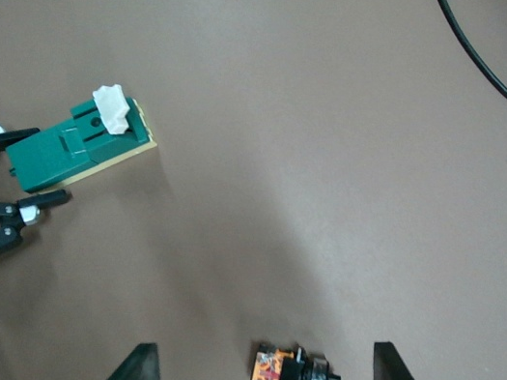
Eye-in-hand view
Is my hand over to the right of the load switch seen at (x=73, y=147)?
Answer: Yes
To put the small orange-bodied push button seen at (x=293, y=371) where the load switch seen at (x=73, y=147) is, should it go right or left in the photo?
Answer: Left
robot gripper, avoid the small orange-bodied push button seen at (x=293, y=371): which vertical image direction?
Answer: Up
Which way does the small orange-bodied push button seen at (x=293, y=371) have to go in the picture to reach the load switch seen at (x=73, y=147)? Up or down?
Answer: Up
